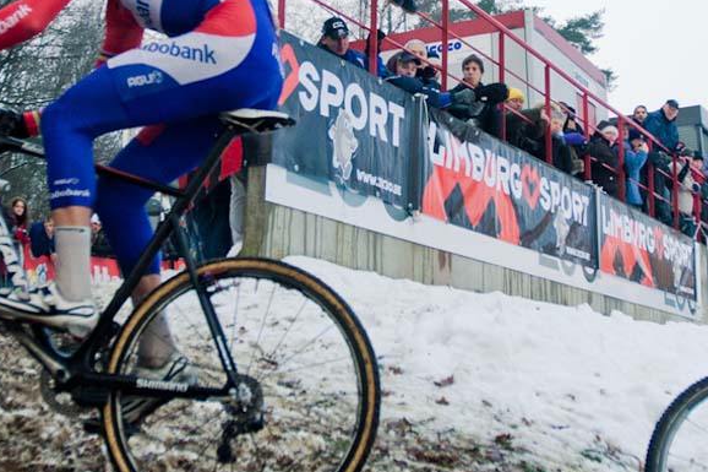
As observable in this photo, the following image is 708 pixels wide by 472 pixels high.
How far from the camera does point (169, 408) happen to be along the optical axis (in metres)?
3.16

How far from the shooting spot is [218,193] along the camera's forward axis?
313 inches

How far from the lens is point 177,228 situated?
10.7ft

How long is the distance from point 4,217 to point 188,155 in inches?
27.8

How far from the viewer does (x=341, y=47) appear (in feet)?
29.5

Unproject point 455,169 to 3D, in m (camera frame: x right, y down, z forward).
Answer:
(1.08, -0.71, 10.31)

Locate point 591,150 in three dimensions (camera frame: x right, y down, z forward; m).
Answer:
(3.44, -1.25, 14.00)

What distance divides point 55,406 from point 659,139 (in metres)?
15.2

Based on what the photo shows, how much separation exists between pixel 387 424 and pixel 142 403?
80.5 inches

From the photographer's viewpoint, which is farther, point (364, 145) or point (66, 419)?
point (364, 145)

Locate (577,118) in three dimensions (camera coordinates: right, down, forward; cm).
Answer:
(359, -189, 1546)

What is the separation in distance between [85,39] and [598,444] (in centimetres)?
2443

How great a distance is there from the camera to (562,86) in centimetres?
1745

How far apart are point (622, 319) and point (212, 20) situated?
8067 mm

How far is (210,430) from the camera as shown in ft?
10.5

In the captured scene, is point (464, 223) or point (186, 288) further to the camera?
point (464, 223)

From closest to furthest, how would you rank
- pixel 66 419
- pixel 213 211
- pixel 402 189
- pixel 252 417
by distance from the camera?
pixel 252 417 → pixel 66 419 → pixel 213 211 → pixel 402 189

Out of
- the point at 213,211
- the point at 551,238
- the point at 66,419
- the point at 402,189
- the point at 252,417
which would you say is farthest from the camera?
the point at 551,238

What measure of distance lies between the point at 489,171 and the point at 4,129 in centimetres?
792

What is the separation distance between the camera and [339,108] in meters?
8.65

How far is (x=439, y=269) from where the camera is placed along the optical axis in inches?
391

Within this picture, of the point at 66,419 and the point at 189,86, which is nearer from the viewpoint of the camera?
the point at 189,86

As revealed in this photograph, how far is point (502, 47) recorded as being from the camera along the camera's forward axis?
13.0 meters
